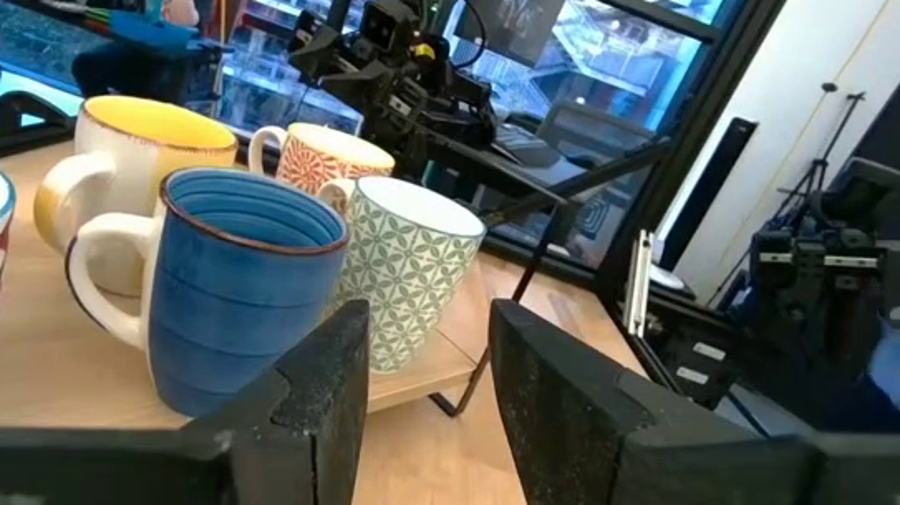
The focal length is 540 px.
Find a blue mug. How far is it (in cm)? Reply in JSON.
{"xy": [241, 312], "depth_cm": 22.5}
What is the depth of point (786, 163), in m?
2.522
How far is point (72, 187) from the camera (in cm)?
26.5
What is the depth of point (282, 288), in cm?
22.7
